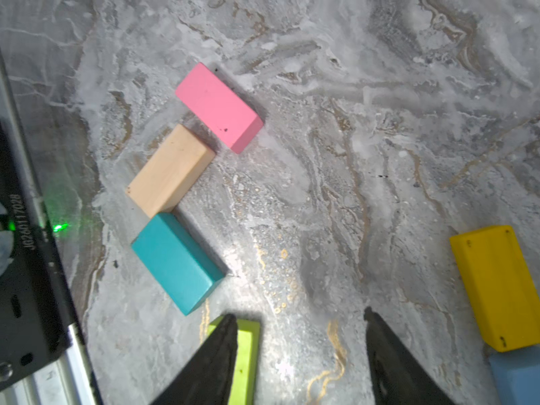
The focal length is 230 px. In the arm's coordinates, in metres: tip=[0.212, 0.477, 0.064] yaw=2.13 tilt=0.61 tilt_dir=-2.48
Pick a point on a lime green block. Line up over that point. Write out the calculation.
Lime green block: at (246, 363)
Going straight down, the gripper lands at: (309, 294)
Gap right in the picture ≈ -0.038 m
Gap up in the picture ≈ -0.036 m
Picture right, in the arm's axes = (cos(yaw), sin(yaw)) = (cos(2.13), sin(2.13)) = (-0.531, 0.848)
Picture up, in the arm's axes = (-sin(yaw), cos(yaw)) = (-0.848, -0.531)
Move = gap right × picture right + gap up × picture up = -0.038 × (-0.531, 0.848) + (-0.036) × (-0.848, -0.531) = (0.051, -0.013) m
Target = tip + move = (0.212, 0.477) + (0.051, -0.013) = (0.263, 0.464) m
Distance to move = √(0.051² + (-0.013)²) = 0.053 m
Lined up already (within 0.02 m)? 0.053 ≥ 0.02, so no
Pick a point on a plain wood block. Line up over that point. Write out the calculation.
Plain wood block: at (160, 184)
Going straight down, the gripper lands at: (309, 294)
Gap right in the picture ≈ -0.101 m
Gap up in the picture ≈ 0.067 m
Picture right, in the arm's axes = (cos(yaw), sin(yaw)) = (cos(2.13), sin(2.13)) = (-0.531, 0.848)
Picture up, in the arm's axes = (-sin(yaw), cos(yaw)) = (-0.848, -0.531)
Move = gap right × picture right + gap up × picture up = -0.101 × (-0.531, 0.848) + 0.067 × (-0.848, -0.531) = (-0.003, -0.121) m
Target = tip + move = (0.212, 0.477) + (-0.003, -0.121) = (0.209, 0.356) m
Distance to move = √((-0.003)² + (-0.121)²) = 0.121 m
Lined up already (within 0.02 m)? 0.121 ≥ 0.02, so no
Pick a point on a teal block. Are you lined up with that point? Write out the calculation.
Teal block: at (185, 272)
Going straight down, the gripper lands at: (309, 294)
Gap right in the picture ≈ -0.079 m
Gap up in the picture ≈ 0.014 m
Picture right, in the arm's axes = (cos(yaw), sin(yaw)) = (cos(2.13), sin(2.13)) = (-0.531, 0.848)
Picture up, in the arm's axes = (-sin(yaw), cos(yaw)) = (-0.848, -0.531)
Move = gap right × picture right + gap up × picture up = -0.079 × (-0.531, 0.848) + 0.014 × (-0.848, -0.531) = (0.030, -0.074) m
Target = tip + move = (0.212, 0.477) + (0.030, -0.074) = (0.242, 0.403) m
Distance to move = √(0.030² + (-0.074)²) = 0.080 m
Lined up (within 0.02 m)? 0.080 ≥ 0.02, so no
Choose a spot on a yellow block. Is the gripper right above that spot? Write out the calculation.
Yellow block: at (505, 300)
Going straight down, the gripper lands at: (309, 294)
Gap right in the picture ≈ 0.109 m
Gap up in the picture ≈ 0.004 m
Picture right, in the arm's axes = (cos(yaw), sin(yaw)) = (cos(2.13), sin(2.13)) = (-0.531, 0.848)
Picture up, in the arm's axes = (-sin(yaw), cos(yaw)) = (-0.848, -0.531)
Move = gap right × picture right + gap up × picture up = 0.109 × (-0.531, 0.848) + 0.004 × (-0.848, -0.531) = (-0.061, 0.090) m
Target = tip + move = (0.212, 0.477) + (-0.061, 0.090) = (0.151, 0.567) m
Distance to move = √((-0.061)² + 0.090²) = 0.109 m
Lined up (within 0.02 m)? 0.109 ≥ 0.02, so no
